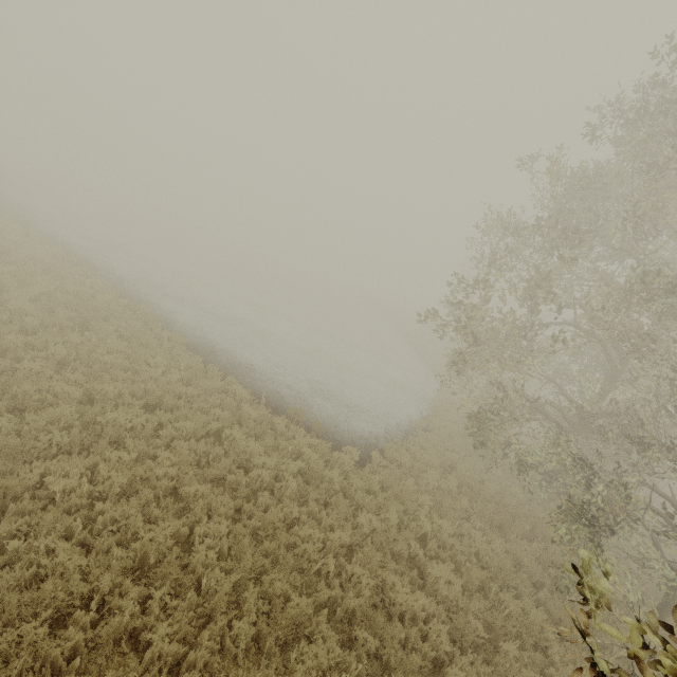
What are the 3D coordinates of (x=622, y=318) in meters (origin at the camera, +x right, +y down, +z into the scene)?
(7.48, -0.52, 8.91)

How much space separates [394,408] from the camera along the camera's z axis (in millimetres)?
16797

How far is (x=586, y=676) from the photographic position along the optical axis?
21.3ft

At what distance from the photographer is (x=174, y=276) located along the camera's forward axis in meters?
21.9

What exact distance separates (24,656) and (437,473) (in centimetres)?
1070

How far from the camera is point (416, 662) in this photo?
531 cm

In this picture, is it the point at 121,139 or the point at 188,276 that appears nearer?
the point at 188,276

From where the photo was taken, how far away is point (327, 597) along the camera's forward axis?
5898mm

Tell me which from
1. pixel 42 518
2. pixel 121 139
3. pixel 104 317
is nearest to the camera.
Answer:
pixel 42 518

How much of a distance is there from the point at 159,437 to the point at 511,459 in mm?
14829

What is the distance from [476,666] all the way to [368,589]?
7.04ft

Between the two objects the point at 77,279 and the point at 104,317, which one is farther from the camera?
the point at 77,279

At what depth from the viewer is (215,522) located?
6496 millimetres

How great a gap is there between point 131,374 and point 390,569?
8206 mm

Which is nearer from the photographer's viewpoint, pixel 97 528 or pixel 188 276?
pixel 97 528

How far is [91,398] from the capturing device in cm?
843

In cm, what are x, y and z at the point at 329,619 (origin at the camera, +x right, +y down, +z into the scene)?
(-16, 493, 595)

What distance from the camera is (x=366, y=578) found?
6891mm

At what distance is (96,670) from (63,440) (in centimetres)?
391

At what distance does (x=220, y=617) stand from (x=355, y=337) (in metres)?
24.6

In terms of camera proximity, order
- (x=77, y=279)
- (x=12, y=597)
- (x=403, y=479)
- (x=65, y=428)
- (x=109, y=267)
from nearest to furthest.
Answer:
(x=12, y=597) < (x=65, y=428) < (x=403, y=479) < (x=77, y=279) < (x=109, y=267)

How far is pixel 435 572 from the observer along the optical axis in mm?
7191
